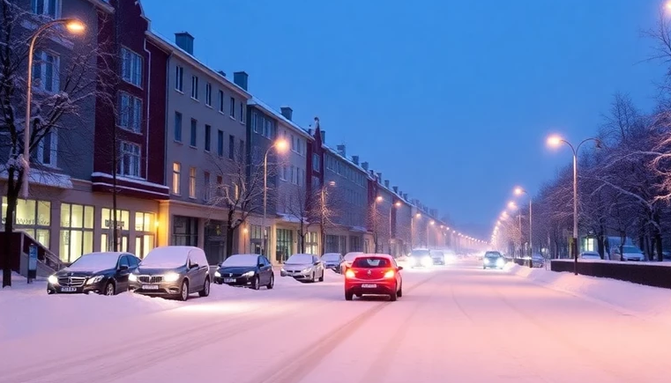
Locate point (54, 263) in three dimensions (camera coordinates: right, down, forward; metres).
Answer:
(-12.86, 3.31, 34.39)

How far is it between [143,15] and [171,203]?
37.0 feet

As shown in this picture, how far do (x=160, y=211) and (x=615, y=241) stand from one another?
48105mm

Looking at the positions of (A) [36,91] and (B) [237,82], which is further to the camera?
(B) [237,82]

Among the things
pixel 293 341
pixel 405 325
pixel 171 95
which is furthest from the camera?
pixel 171 95

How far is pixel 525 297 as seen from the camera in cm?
2881

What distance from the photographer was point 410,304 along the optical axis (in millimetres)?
24039

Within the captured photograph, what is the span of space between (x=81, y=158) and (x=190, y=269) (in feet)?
51.5

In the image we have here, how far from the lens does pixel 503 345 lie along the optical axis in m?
13.4

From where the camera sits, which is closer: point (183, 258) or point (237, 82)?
point (183, 258)

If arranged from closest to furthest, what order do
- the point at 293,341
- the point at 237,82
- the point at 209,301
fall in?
1. the point at 293,341
2. the point at 209,301
3. the point at 237,82

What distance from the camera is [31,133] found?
2456cm

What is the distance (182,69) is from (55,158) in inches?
579

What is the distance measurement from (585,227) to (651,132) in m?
19.8

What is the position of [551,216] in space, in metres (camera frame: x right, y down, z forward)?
(21.12, 2.42, 71.59)

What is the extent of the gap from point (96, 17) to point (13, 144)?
16762 mm

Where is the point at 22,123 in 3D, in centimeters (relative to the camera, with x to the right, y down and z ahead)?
(-1000, -217, 2401)

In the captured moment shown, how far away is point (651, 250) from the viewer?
57525 mm

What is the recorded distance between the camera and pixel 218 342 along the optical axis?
13420 mm

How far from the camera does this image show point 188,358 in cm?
1149

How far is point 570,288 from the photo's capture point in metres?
34.3

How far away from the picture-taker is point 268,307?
864 inches

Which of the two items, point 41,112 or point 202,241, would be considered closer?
point 41,112
